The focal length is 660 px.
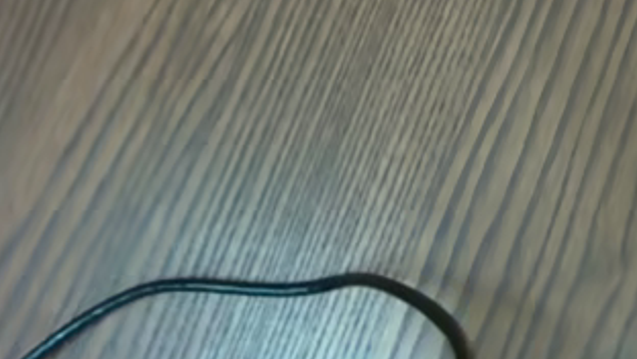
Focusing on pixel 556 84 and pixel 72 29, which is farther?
pixel 72 29

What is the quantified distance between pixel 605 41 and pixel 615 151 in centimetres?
4.0

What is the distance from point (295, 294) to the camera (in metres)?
0.239

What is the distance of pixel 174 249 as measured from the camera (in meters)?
0.252

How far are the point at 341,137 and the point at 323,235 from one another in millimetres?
36

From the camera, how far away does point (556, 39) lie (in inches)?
9.01

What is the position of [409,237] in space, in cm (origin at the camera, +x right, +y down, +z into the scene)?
(3.3, 2.0, 23.2)

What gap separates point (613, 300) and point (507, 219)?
0.147 ft

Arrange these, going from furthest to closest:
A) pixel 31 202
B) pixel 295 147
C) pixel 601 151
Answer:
1. pixel 31 202
2. pixel 295 147
3. pixel 601 151

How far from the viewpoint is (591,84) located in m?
0.224

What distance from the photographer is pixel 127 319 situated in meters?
0.252

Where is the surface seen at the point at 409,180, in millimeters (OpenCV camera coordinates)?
(33, 0, 235)

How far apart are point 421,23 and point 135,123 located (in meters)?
0.115

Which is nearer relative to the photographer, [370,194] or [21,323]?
[370,194]

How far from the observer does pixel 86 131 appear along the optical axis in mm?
267

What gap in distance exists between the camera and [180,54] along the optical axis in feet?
0.861

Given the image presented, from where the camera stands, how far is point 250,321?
241 millimetres

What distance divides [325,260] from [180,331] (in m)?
0.059

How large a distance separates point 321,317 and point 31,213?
0.394 feet

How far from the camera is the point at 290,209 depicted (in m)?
0.243

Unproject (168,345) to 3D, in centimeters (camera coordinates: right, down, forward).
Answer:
(-5.3, 6.0, 24.7)

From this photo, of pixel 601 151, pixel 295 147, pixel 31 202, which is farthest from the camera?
pixel 31 202

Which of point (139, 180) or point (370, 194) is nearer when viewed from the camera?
point (370, 194)
